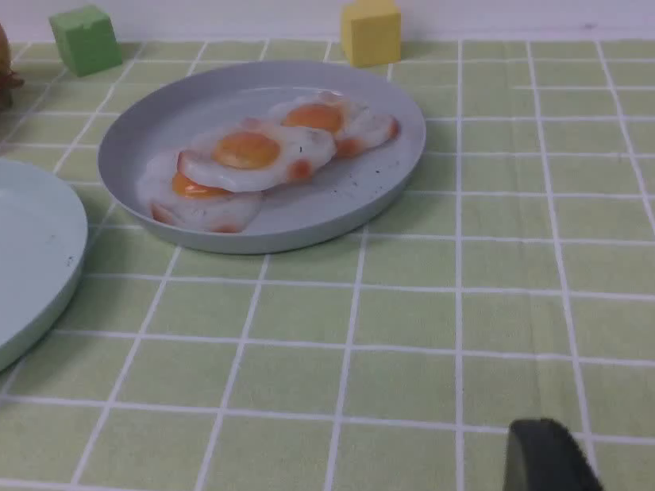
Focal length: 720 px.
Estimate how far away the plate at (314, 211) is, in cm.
40.6
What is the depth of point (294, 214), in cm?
38.4
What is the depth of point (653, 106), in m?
0.450
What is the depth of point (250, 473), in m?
0.272
